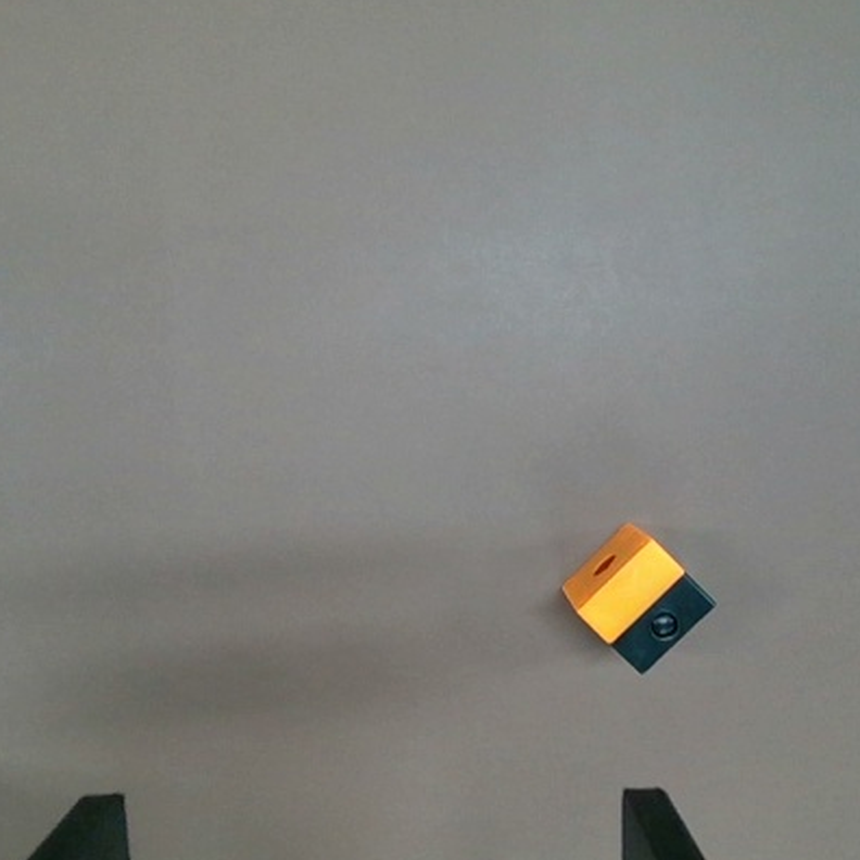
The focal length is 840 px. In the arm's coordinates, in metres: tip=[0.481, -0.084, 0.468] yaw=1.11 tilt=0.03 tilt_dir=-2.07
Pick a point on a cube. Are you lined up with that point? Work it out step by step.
Cube: pixel (635, 596)
Spot straight below the gripper: (429, 503)
Error right in the picture ≈ 0.139 m
Error up in the picture ≈ -0.054 m
Picture right, in the arm's axes = (cos(yaw), sin(yaw)) = (cos(1.11), sin(1.11)) = (0.445, 0.896)
Picture up, in the arm's axes = (-sin(yaw), cos(yaw)) = (-0.896, 0.445)
Move = error right · picture right + error up · picture up = 0.139 · (0.445, 0.896) + (-0.054) · (-0.896, 0.445) = (0.110, 0.101) m
Goal = tip + move = (0.481, -0.084) + (0.110, 0.101) = (0.591, 0.017) m
Distance to move = √(0.110² + 0.101²) = 0.149 m
Lined up (within 0.02 m)? 0.149 ≥ 0.02, so no
